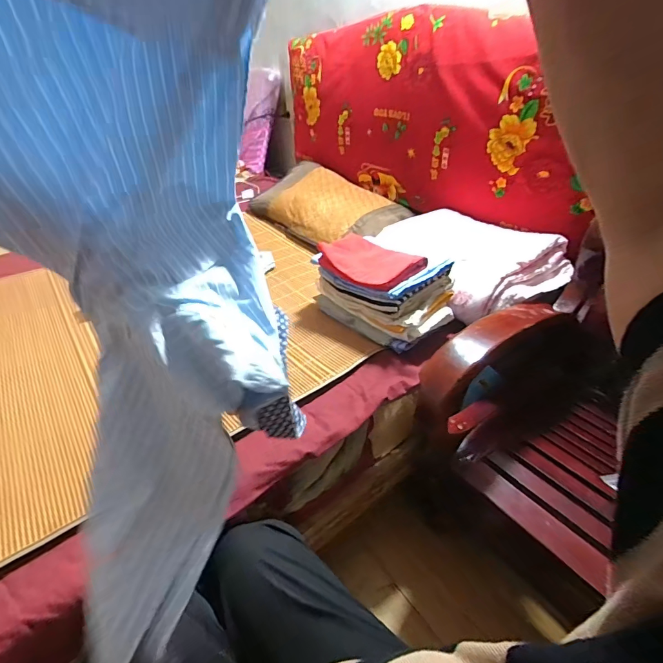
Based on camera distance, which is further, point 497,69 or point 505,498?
point 497,69

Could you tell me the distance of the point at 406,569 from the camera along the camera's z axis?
851 mm

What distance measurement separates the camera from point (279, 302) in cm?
104.5

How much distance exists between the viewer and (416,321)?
2.582 ft

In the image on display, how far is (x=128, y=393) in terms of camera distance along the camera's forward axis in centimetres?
38.0

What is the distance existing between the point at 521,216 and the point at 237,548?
40.50 inches

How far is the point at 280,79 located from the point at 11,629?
76.82 inches

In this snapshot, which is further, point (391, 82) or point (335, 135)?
point (335, 135)

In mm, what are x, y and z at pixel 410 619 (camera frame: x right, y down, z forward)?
(165, 600, 813)

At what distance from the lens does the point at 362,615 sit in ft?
1.720

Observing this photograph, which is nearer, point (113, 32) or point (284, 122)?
point (113, 32)

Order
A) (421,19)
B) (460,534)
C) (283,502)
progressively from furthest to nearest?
1. (421,19)
2. (460,534)
3. (283,502)

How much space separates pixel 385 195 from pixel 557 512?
43.99 inches

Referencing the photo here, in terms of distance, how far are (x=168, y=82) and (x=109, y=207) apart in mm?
111

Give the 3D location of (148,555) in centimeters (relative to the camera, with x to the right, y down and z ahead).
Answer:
(-16.0, 19.6, 34.0)

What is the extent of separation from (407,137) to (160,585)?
129.7 cm

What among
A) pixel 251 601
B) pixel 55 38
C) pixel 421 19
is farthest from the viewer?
pixel 421 19

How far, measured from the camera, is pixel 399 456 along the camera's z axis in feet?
2.750

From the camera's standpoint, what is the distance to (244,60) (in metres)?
0.302

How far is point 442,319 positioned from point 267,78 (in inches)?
59.74

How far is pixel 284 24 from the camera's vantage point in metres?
1.554

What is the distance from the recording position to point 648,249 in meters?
0.230

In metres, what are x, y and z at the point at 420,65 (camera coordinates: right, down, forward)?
(0.260, -0.780, 1.143)
